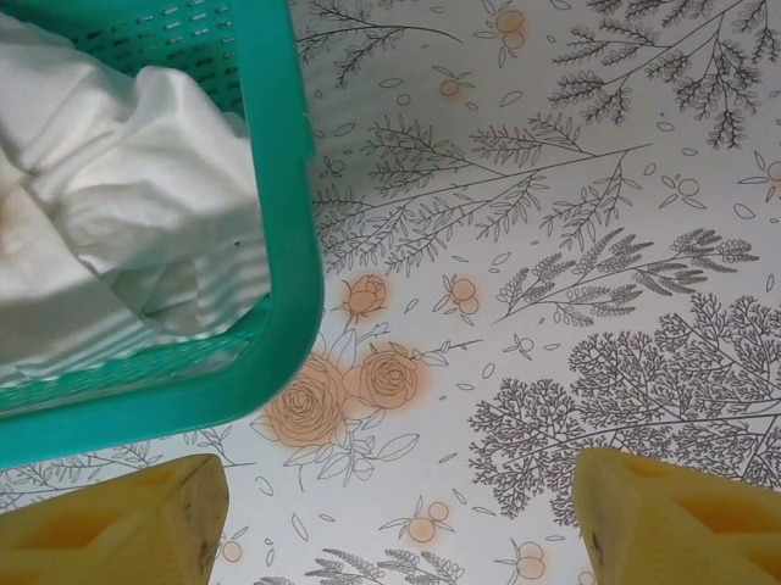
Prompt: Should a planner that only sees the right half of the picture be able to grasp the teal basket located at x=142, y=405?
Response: no

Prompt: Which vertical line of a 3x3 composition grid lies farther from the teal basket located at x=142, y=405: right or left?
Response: right

